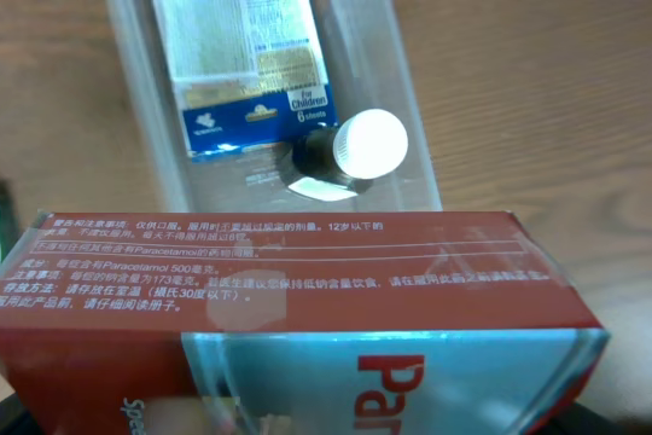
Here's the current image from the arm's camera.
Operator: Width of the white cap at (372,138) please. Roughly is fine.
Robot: approximately 3 cm
